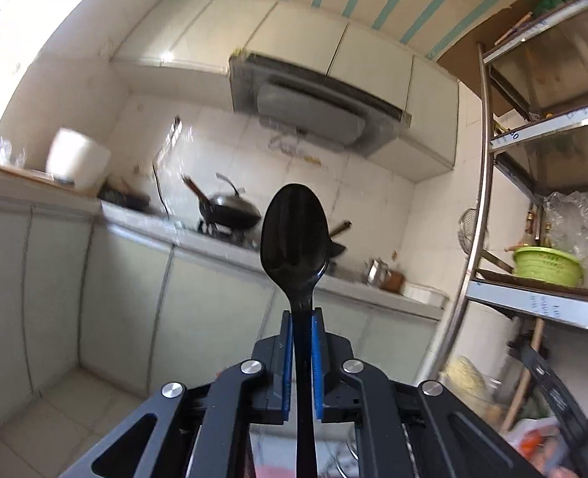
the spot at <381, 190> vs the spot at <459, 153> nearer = spot at <459, 153>
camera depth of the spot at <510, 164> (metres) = 0.5
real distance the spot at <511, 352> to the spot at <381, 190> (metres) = 1.3
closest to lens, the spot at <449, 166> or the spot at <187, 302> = spot at <187, 302>
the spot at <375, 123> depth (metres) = 1.2
